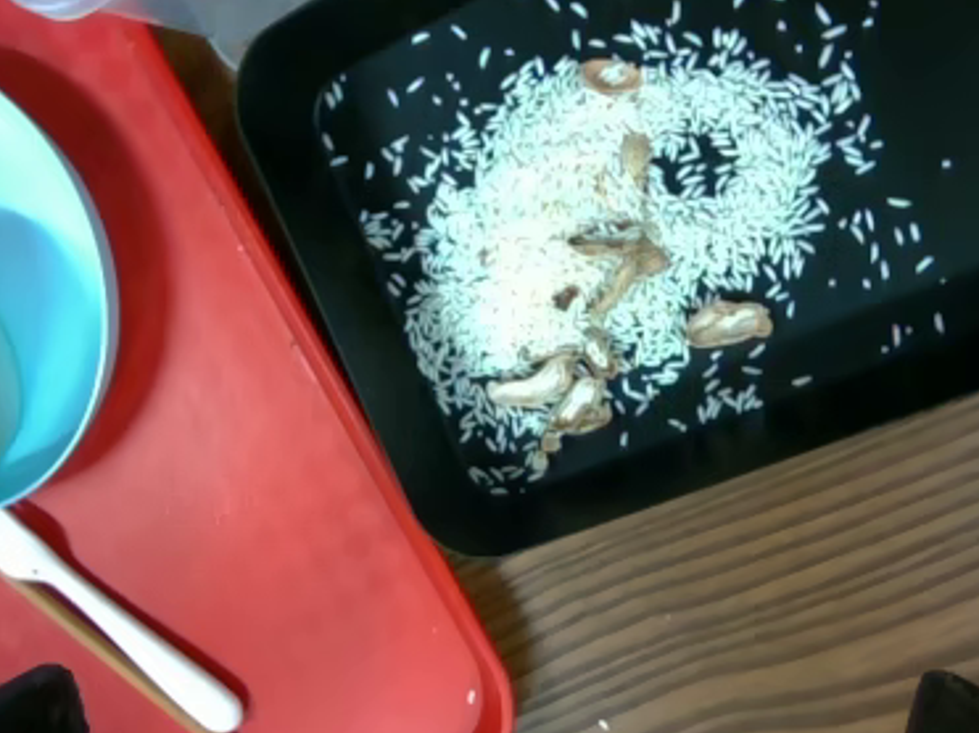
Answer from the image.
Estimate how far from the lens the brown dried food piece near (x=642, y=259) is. 291 millimetres.
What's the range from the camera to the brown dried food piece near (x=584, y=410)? 305 millimetres.
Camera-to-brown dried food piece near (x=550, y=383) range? 305 millimetres.
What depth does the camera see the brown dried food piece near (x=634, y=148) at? 286 millimetres.
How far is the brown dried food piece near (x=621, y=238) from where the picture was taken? 290 millimetres.
